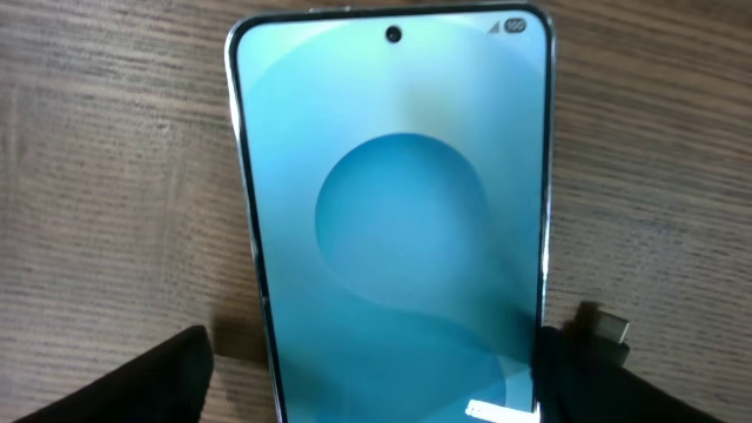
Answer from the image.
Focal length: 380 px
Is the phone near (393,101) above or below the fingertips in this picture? Above
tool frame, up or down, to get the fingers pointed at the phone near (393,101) Up
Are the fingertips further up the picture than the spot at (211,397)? Yes
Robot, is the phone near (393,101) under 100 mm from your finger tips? Yes
